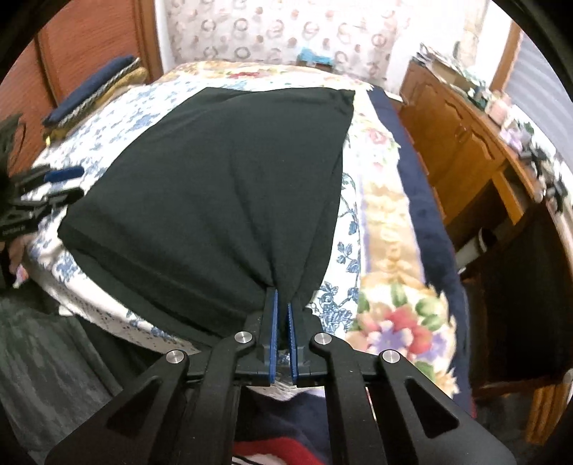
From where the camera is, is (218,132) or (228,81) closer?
(218,132)

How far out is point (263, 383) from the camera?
65 millimetres

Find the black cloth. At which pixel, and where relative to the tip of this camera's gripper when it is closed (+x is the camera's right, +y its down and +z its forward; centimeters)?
(214, 186), offset (-5.7, -7.9, 4.8)

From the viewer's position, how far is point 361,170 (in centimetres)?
63.3

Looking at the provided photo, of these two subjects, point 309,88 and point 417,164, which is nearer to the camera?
point 309,88

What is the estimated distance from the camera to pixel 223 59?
1.586 metres

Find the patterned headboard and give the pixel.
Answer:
(286, 32)

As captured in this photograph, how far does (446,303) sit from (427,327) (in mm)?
91

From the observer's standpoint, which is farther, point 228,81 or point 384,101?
point 384,101

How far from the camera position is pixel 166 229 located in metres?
0.155

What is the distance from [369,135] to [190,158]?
0.775 m

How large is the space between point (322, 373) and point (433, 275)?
0.537 meters

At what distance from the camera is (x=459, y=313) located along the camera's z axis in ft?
1.258

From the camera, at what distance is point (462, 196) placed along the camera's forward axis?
2.952 ft

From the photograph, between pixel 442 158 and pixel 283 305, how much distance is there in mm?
1519

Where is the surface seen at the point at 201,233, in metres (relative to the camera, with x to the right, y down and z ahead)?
(-0.059, -0.003, 0.156)

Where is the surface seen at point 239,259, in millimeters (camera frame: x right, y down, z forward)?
(-28, 15, 148)

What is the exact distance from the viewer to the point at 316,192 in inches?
7.33

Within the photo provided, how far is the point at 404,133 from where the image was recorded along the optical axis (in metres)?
0.826
